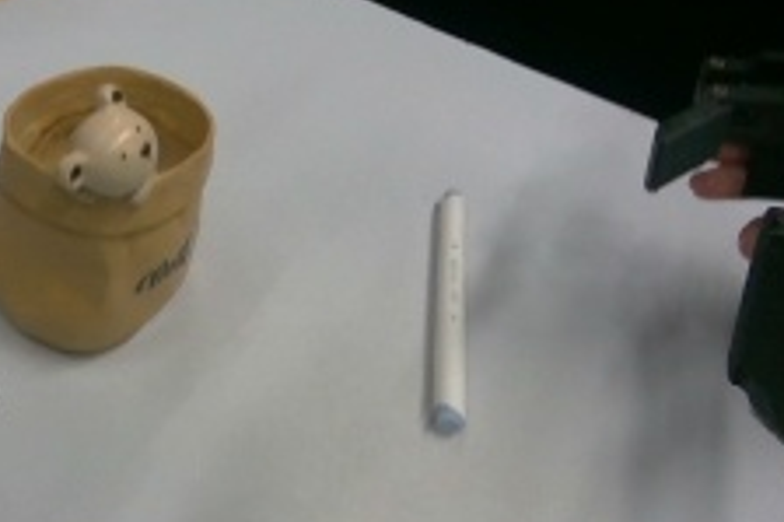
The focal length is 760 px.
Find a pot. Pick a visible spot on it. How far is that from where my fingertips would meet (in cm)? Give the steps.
Where the fingertips would meet: at (351, 254), depth ≈ 11.4 cm
Pot: at (92, 211), depth ≈ 24.2 cm
Forward = object depth − fingertip depth = 24.2 − 11.4 = 12.8 cm
Right of the fingertips ≈ -7.1 cm
Down from the fingertips ≈ -0.5 cm
Distance = √(forward² + right² + down²) = √(12.8² + (-7.1)² + (-0.5)²) = 14.6 cm
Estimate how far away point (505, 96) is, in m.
0.51
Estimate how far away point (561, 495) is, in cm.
28.4
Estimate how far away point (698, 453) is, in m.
0.31
